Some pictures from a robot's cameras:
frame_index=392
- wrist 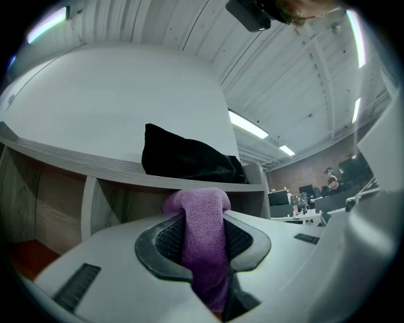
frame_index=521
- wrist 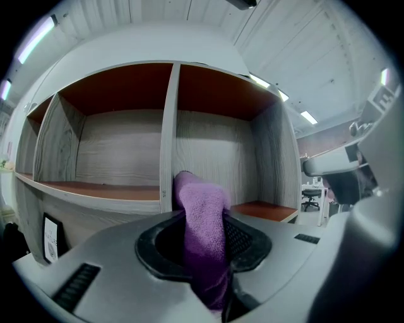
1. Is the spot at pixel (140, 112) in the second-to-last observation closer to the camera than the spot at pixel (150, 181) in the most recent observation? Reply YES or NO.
NO.
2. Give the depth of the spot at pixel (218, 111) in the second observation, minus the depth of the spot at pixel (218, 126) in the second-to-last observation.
-13.6 cm.
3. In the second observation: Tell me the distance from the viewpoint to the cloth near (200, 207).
About 7.8 cm.
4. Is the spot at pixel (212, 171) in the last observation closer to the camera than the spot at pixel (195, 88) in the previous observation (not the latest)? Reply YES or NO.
YES.
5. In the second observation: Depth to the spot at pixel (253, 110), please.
About 23.9 cm.
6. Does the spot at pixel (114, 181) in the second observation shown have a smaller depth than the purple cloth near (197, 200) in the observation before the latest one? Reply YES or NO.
NO.
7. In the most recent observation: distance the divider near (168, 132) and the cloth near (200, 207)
About 8.1 cm.
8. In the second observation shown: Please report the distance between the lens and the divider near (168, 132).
About 9.5 cm.
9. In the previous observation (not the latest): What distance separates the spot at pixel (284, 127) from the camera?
About 206.6 cm.
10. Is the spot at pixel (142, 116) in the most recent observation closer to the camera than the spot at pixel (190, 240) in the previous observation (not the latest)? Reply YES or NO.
NO.
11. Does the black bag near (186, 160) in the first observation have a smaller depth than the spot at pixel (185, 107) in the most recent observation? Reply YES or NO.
YES.
